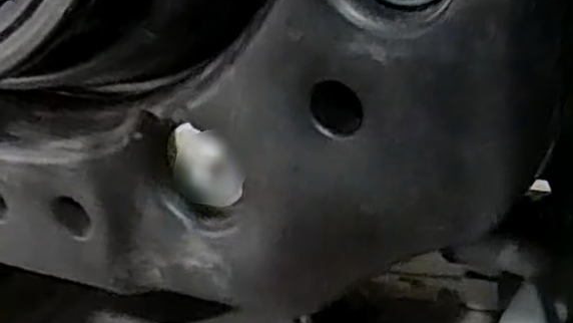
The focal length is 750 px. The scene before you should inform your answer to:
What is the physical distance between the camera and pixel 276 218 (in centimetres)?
32.5

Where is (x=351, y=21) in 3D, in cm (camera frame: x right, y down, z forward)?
(2.3, -4.9, 26.2)

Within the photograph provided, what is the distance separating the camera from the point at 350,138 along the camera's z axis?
0.29m

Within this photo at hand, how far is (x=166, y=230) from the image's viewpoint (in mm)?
366

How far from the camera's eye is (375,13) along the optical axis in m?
0.27

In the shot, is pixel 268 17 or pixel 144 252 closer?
pixel 268 17

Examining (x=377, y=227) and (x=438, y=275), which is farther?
(x=438, y=275)

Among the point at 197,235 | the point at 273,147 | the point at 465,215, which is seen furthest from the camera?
the point at 197,235

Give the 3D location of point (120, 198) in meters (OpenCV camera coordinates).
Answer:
(-0.078, 0.017, 0.365)

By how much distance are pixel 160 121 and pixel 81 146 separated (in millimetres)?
42

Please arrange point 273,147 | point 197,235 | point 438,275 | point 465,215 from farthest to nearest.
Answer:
point 438,275 > point 197,235 > point 273,147 > point 465,215

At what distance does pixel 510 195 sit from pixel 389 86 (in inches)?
2.36

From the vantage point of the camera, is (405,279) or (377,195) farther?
(405,279)

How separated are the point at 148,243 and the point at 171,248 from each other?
0.044 ft

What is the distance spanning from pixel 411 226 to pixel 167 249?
5.30 inches

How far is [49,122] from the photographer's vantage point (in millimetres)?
397

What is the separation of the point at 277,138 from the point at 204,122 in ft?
0.12

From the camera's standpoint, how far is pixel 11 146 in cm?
39.4

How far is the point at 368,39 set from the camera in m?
0.26

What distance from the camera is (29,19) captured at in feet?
0.94

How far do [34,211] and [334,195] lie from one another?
175 mm

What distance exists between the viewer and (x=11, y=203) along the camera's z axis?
1.339ft

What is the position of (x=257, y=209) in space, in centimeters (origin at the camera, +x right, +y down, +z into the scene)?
(-1.2, 2.1, 32.9)
